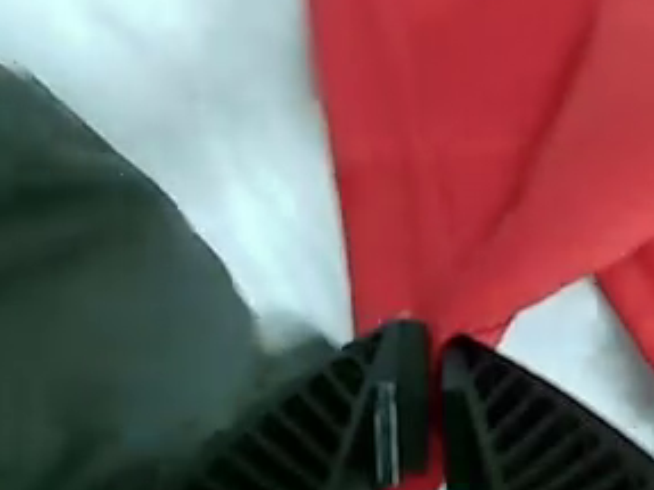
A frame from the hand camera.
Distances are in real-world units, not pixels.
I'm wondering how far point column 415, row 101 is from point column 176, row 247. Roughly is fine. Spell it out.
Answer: six centimetres
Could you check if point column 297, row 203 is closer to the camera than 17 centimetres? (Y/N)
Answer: N
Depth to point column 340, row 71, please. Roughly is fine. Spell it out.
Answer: twenty-one centimetres
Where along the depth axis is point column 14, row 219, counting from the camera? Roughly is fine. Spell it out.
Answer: twenty-two centimetres
